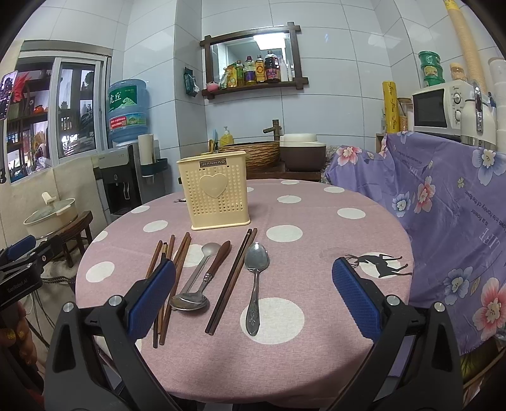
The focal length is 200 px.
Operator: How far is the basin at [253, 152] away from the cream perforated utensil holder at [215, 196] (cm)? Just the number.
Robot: 64.1
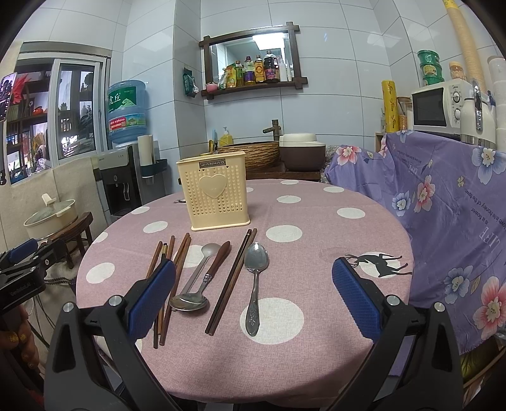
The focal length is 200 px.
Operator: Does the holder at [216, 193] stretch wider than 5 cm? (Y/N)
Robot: Y.
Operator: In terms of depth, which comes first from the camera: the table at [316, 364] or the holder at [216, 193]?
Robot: table
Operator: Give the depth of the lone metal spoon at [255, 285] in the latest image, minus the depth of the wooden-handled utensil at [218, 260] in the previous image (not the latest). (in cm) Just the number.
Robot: -5.0
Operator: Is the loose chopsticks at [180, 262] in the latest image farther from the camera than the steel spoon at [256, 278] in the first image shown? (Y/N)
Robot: Y.
